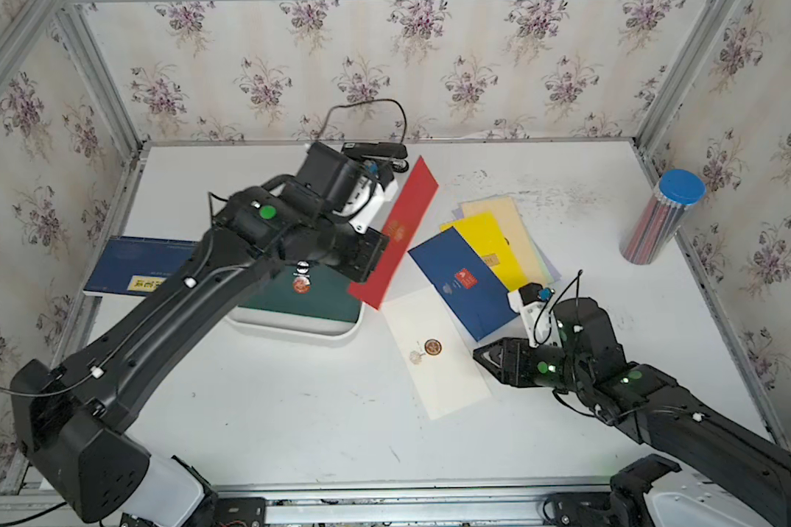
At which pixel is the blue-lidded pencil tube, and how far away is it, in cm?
(650, 229), 95.3 cm
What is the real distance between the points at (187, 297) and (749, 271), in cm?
97.1
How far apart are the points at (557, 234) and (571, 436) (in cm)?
39.1
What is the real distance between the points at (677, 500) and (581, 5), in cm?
83.5
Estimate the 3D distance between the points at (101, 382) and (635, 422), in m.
0.553
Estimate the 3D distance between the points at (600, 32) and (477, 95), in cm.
27.3
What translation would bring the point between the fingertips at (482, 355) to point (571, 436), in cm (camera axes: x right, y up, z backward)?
13.4, -12.0, 2.0
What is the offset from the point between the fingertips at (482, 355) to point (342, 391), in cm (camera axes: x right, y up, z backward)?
-22.1, -6.5, -2.2
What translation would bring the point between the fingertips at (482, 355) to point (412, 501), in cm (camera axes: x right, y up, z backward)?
-11.6, -19.3, 6.7
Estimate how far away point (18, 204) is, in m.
0.889
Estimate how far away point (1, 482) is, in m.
0.820
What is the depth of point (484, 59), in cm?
112.2
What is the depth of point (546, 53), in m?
1.116
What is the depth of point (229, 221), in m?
0.510
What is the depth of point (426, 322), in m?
0.952
